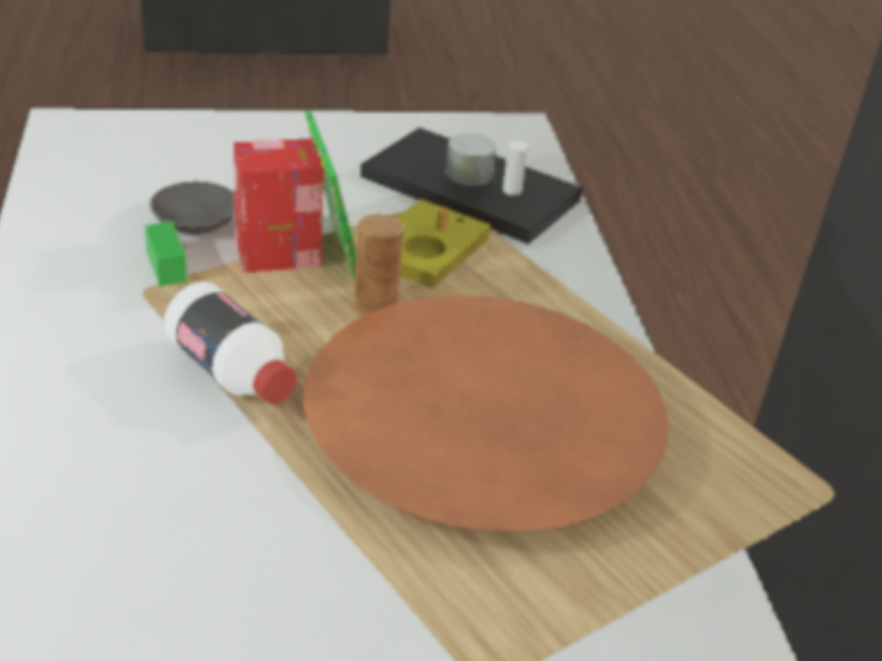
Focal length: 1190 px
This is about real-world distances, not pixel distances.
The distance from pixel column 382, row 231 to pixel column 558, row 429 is 205 mm.
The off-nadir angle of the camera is 54 deg.
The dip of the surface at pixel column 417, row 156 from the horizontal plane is 0 deg.
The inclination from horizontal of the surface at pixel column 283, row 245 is 90 deg.
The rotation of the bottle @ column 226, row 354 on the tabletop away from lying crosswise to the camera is 47 deg.
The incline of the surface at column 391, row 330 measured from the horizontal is 12 deg.
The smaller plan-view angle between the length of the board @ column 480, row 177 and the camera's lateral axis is 33 deg.
